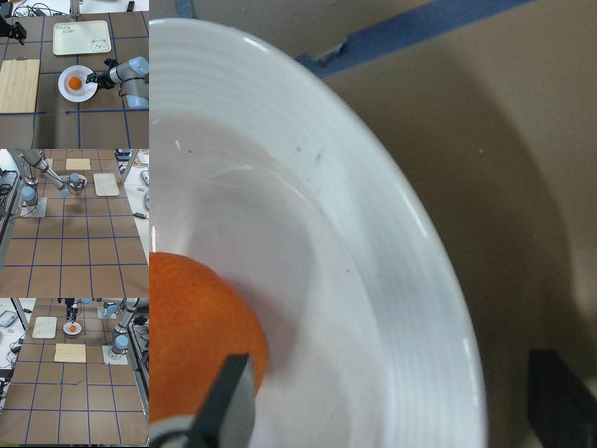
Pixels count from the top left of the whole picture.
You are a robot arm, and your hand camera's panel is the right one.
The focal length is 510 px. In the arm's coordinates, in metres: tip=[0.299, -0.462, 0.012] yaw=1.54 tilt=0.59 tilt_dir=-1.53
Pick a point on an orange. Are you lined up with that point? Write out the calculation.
Orange: at (151, 349)
Going straight down, the gripper lands at: (387, 368)
Error right in the picture ~ -0.068 m
Error up in the picture ~ 0.004 m
Picture right, in the arm's axes = (cos(yaw), sin(yaw)) = (cos(1.54), sin(1.54)) = (0.031, 1.000)
Picture up, in the arm's axes = (-sin(yaw), cos(yaw)) = (-1.000, 0.031)
Move = error right * picture right + error up * picture up = -0.068 * (0.031, 1.000) + 0.004 * (-1.000, 0.031) = (-0.006, -0.068) m
Goal = tip + move = (0.299, -0.462) + (-0.006, -0.068) = (0.293, -0.530) m
Distance to move = sqrt((-0.006)**2 + (-0.068)**2) = 0.068 m
Lined up (within 0.02 m)? 0.068 >= 0.02, so no
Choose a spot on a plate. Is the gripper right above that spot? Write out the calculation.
Plate: at (359, 206)
Going straight down, the gripper lands at: (387, 368)
Error right in the picture ~ 0.001 m
Error up in the picture ~ 0.055 m
Picture right, in the arm's axes = (cos(yaw), sin(yaw)) = (cos(1.54), sin(1.54)) = (0.031, 1.000)
Picture up, in the arm's axes = (-sin(yaw), cos(yaw)) = (-1.000, 0.031)
Move = error right * picture right + error up * picture up = 0.001 * (0.031, 1.000) + 0.055 * (-1.000, 0.031) = (-0.055, 0.003) m
Goal = tip + move = (0.299, -0.462) + (-0.055, 0.003) = (0.244, -0.459) m
Distance to move = sqrt((-0.055)**2 + 0.003**2) = 0.055 m
Lined up (within 0.02 m)? 0.055 >= 0.02, so no
